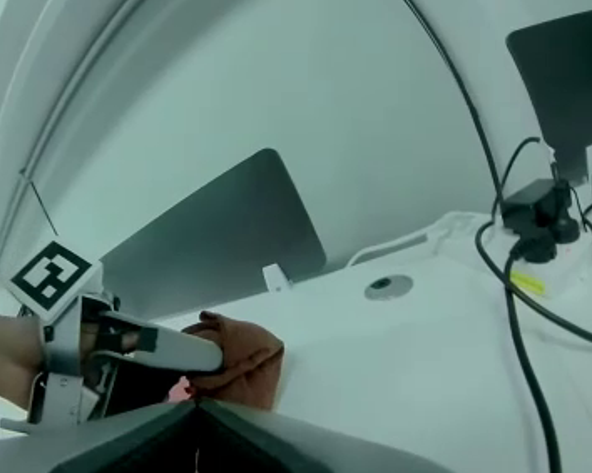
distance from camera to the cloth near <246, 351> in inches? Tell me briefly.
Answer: 8.0 inches or so.
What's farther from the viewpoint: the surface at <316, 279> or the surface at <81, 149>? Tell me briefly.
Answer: The surface at <81, 149> sits farther back.
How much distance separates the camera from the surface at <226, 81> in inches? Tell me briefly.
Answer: I'd estimate 26.0 inches.
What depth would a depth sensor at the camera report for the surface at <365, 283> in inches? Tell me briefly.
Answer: Maybe 15.7 inches.
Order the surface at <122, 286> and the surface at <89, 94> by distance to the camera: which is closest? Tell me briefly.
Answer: The nearer one is the surface at <122, 286>.
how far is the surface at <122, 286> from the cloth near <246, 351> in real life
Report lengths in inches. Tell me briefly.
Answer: Somewhere around 23.2 inches.
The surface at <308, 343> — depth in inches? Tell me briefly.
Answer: Its depth is about 12.0 inches.
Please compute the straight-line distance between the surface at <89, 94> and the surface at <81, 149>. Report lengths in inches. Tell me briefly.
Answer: Roughly 9.6 inches.
